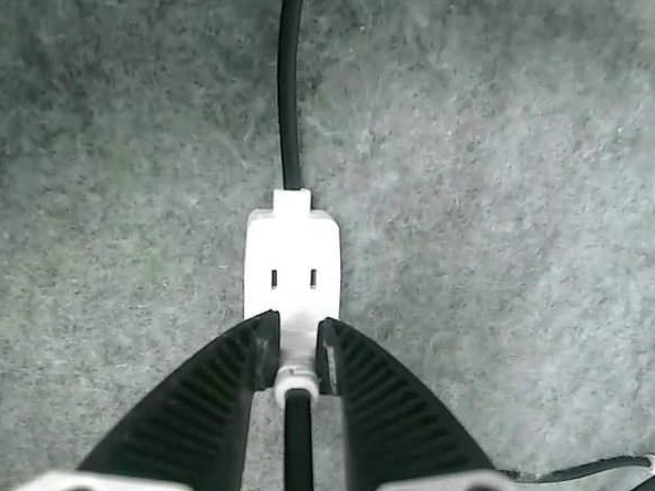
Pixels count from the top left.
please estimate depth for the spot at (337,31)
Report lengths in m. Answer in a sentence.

In this image, the depth of the spot at (337,31) is roughly 0.151 meters.

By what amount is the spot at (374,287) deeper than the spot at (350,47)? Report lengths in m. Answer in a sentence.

With the spot at (350,47) set to zero depth, the spot at (374,287) sits at 0.026 meters.

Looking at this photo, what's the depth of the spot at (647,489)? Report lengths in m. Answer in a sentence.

The spot at (647,489) lies at roughly 0.203 meters from the camera.

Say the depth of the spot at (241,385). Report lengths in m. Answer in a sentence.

The depth of the spot at (241,385) is 0.103 meters.

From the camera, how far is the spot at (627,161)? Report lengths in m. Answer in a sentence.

By my estimate, the spot at (627,161) is 0.179 meters from the camera.

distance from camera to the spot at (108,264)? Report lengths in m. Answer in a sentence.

The camera's distance to the spot at (108,264) comes out to 0.159 meters.

